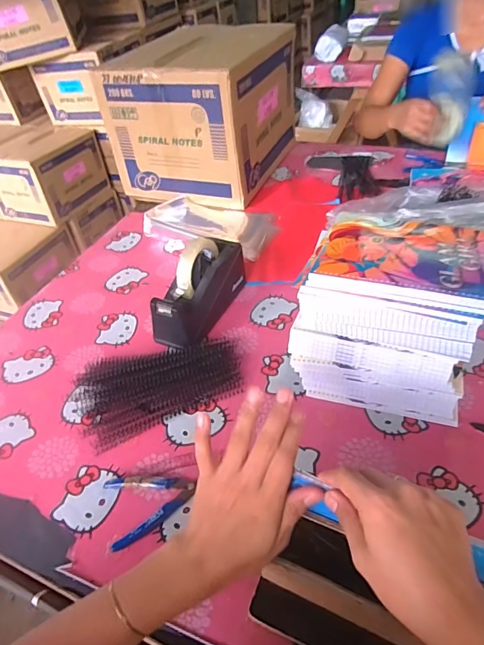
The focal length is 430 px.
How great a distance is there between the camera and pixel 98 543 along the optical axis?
0.500m

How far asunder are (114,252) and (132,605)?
2.509 feet

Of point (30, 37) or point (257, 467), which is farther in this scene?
point (30, 37)

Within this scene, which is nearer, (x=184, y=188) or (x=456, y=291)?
(x=456, y=291)

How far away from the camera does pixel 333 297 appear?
1.701 feet

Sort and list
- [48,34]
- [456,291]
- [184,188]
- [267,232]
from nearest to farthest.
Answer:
1. [456,291]
2. [267,232]
3. [184,188]
4. [48,34]

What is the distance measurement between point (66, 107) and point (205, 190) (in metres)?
1.639

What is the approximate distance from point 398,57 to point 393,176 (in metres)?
0.391

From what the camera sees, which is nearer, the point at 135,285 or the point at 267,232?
the point at 135,285

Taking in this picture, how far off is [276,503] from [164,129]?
2.898 feet

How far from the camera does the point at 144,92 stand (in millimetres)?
953

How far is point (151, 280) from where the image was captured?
2.874ft

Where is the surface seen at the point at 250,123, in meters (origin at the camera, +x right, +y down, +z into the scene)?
(0.019, -0.456, 0.991)

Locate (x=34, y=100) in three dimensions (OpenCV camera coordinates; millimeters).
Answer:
(-1166, -1248, 2440)

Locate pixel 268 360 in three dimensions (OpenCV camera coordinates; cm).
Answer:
(4.1, 6.1, 68.1)

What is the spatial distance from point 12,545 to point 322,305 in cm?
46.4

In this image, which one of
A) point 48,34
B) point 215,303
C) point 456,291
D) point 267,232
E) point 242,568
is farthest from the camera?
point 48,34

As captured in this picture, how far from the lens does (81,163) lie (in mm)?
2114

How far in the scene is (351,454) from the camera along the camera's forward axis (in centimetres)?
55.1

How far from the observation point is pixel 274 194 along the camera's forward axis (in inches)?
42.94

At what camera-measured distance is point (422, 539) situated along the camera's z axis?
0.959ft

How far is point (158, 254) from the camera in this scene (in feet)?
3.147

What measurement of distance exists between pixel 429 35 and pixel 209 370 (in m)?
1.161
